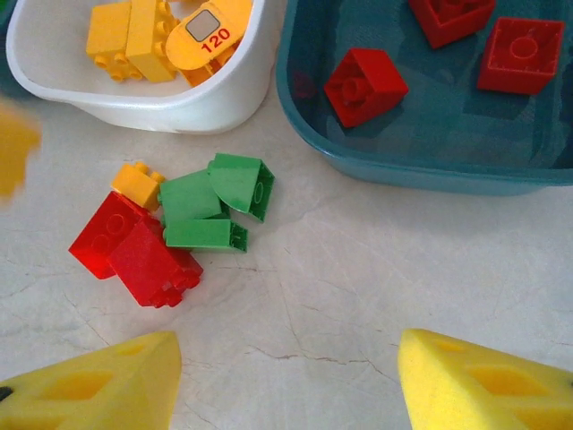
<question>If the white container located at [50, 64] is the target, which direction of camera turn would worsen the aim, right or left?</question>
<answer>Right</answer>
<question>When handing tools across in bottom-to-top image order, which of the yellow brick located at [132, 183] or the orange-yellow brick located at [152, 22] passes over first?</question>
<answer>The yellow brick</answer>
